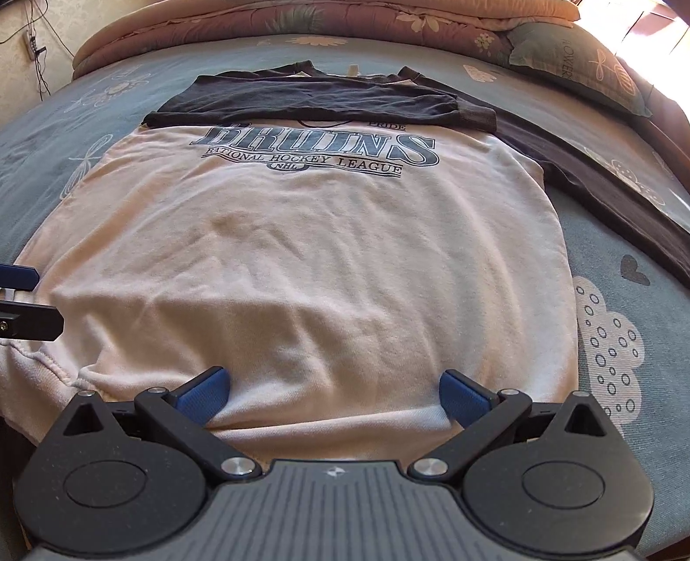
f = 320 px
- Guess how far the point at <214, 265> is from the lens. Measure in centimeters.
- 18.2 centimeters.
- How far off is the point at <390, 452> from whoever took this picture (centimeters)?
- 12.1 centimeters.
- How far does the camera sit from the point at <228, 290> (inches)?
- 6.5 inches.
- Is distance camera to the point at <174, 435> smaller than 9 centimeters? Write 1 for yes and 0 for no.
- 1
